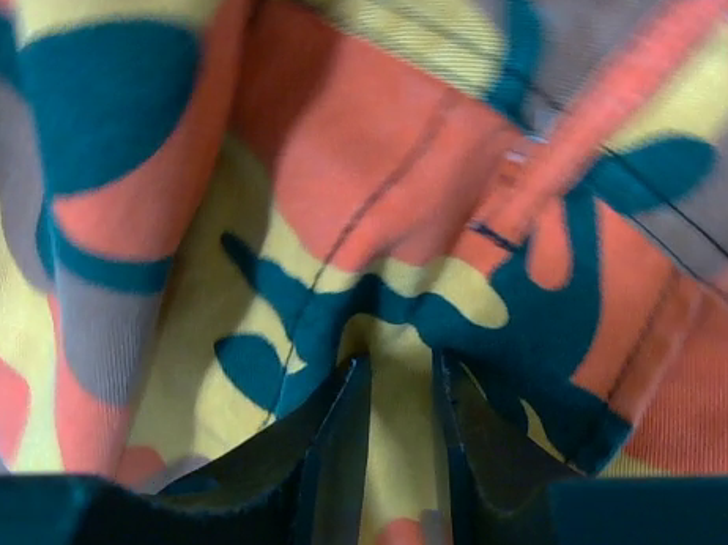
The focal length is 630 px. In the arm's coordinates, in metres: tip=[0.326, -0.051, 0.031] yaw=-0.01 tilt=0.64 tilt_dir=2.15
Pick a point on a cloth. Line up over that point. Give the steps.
Cloth: pixel (599, 152)
Going straight down, the gripper lands at: (400, 366)
Offset right in the picture ≈ 0.042 m
Offset up in the picture ≈ 0.052 m
Picture right, in the arm's axes = (cos(yaw), sin(yaw)) = (cos(-0.01), sin(-0.01)) = (1.000, -0.010)
Picture up, in the arm's axes = (-sin(yaw), cos(yaw)) = (0.010, 1.000)
Move = offset right · picture right + offset up · picture up = 0.042 · (1.000, -0.010) + 0.052 · (0.010, 1.000) = (0.043, 0.052) m
Goal = tip + move = (0.326, -0.051) + (0.043, 0.052) = (0.369, 0.001) m
Length of the move = √(0.043² + 0.052²) = 0.067 m
Lined up before moving (within 0.02 m)? 0.067 ≥ 0.02, so no
